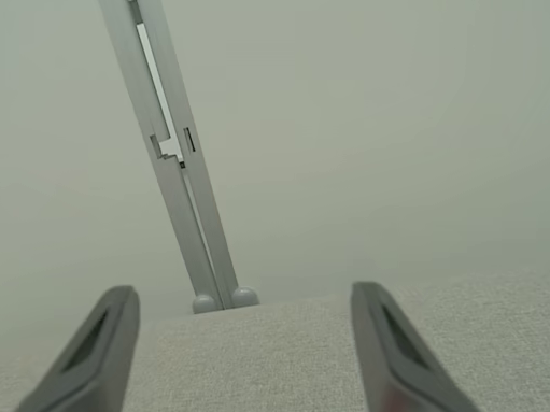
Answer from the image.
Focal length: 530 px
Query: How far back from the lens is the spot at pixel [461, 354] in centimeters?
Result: around 35.0 cm
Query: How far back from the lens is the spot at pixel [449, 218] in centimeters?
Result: around 77.2 cm
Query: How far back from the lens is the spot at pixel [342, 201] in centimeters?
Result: around 77.3 cm
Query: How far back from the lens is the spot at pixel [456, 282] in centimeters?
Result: around 45.8 cm
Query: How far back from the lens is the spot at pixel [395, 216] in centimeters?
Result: around 77.6 cm
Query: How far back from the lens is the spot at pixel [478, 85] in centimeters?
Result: around 71.4 cm
